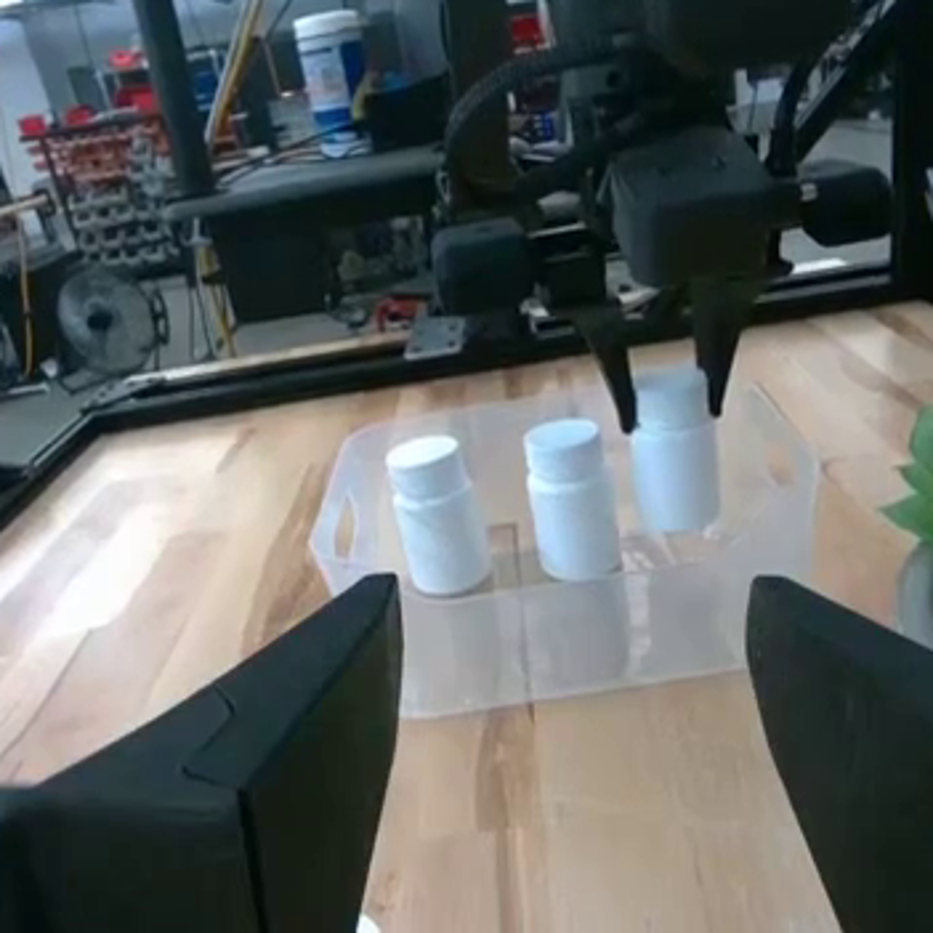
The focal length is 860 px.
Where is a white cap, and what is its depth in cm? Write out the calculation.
Pixel: (671, 389)
Endpoints: (639, 397), (705, 397)
Size in pixels = 705 - 639 = 66 px
True size ~ 3.0 cm
Distance from the camera = focal length * true size / size in pixels = 860 * 3.0 / 66 = 39.1 cm
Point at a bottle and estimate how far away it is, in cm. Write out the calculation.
Pixel: (572, 493)
Endpoints: (533, 506), (612, 493)
Size in pixels = sqrt((612 - 533)**2 + (506 - 493)**2) = 80 px
True size ~ 3.9 cm
Distance from the camera = focal length * true size / size in pixels = 860 * 3.9 / 80 = 41.9 cm
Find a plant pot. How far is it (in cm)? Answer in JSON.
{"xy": [931, 564], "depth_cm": 19.0}
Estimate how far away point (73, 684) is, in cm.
45.1
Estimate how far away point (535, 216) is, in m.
0.36
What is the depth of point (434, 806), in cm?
32.3
